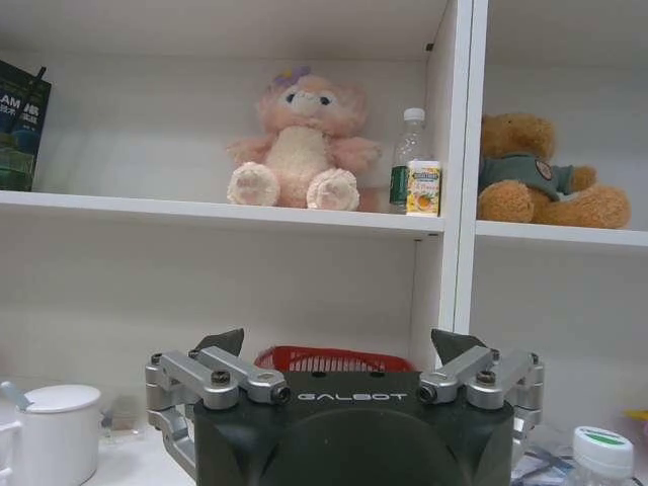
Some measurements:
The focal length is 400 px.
What is the depth value of the surface at (601, 374), in m? Leave out the unit.
0.695
How far from the camera would you say the round capped jar seen at (602, 450) is, in m? Leave out the unit.
0.254
Work out how far the surface at (113, 208) is from the camera's viewpoint. I need it in m. Leave out the unit.
0.538
what is distance of the surface at (430, 104) to the camera
I need it in m. Leave out the unit.
0.666
What depth does the camera see the surface at (89, 226) at, in m? Leave out the unit.
0.791
Is the surface at (52, 270) nearer to the camera than the surface at (504, 145), or the other way round?
surface at (504, 145)
does the surface at (43, 242) exceed 0.36 metres in distance from the camera
Write 1 for yes and 0 for no.
1
